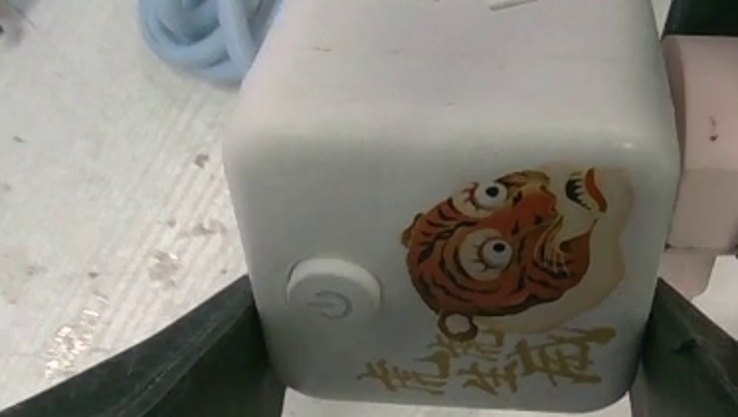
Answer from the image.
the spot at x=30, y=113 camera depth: 26cm.
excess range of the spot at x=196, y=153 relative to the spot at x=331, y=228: 16cm.
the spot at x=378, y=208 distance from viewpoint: 11cm.
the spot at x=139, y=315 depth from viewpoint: 26cm.
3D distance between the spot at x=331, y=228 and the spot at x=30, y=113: 18cm.
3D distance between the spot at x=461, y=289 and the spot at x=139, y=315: 17cm.
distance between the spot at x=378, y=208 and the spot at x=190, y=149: 17cm.
